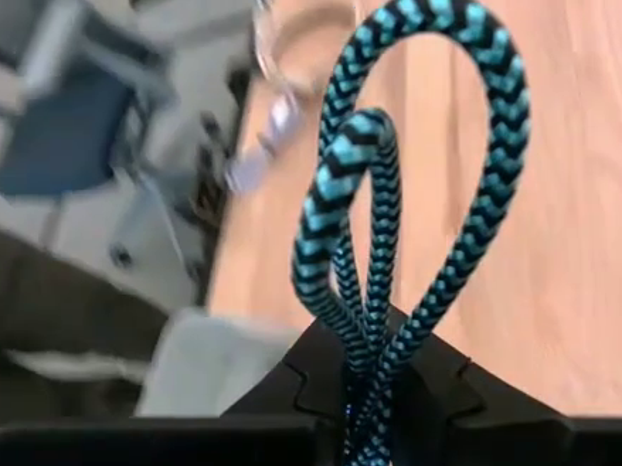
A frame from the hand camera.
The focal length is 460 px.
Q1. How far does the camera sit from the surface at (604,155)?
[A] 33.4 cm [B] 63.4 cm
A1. [A]

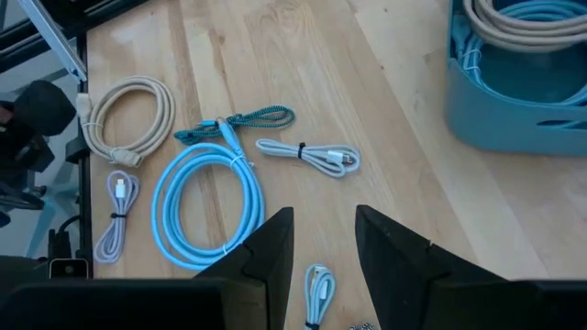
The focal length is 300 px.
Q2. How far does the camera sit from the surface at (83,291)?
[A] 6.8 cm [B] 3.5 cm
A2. [B]

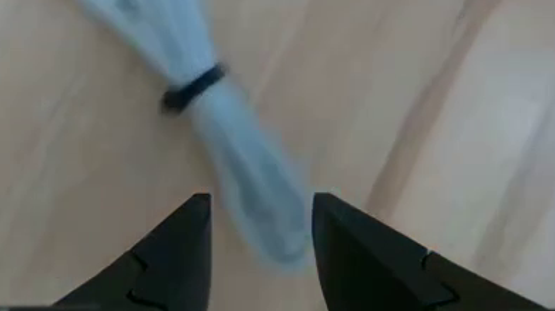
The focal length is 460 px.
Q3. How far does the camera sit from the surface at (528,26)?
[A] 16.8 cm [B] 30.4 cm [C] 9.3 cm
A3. [A]

